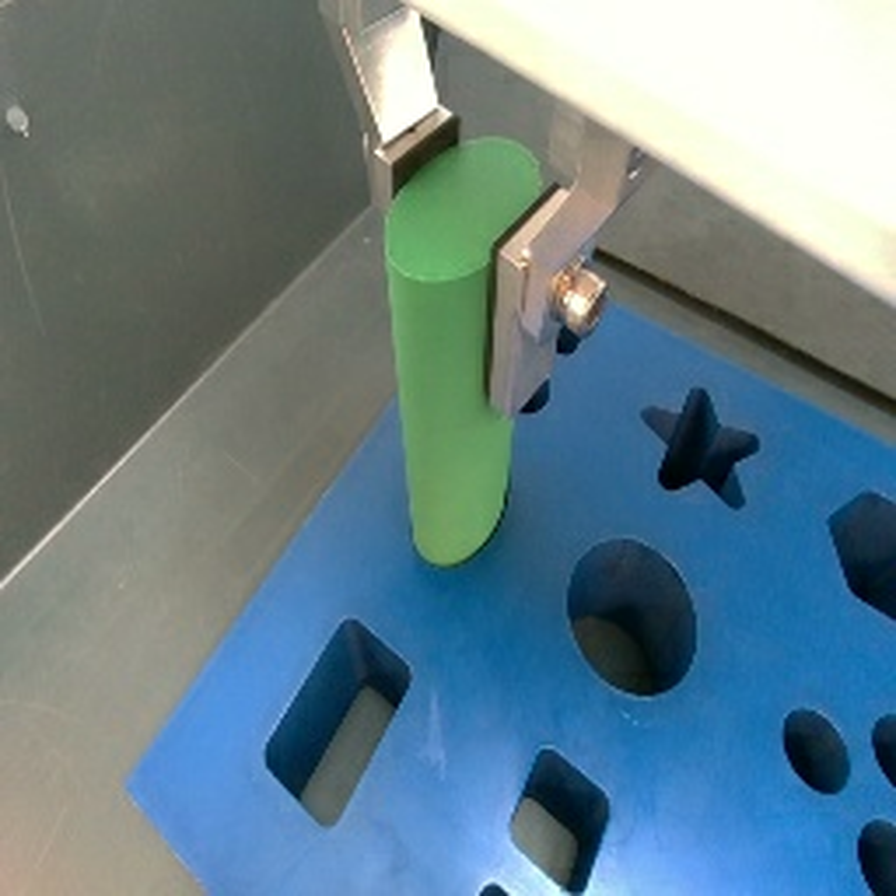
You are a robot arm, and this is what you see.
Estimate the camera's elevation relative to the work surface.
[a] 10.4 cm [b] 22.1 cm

b

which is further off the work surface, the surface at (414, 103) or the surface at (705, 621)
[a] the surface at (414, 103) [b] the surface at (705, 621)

a

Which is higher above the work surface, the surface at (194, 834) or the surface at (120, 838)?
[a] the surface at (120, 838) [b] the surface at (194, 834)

b

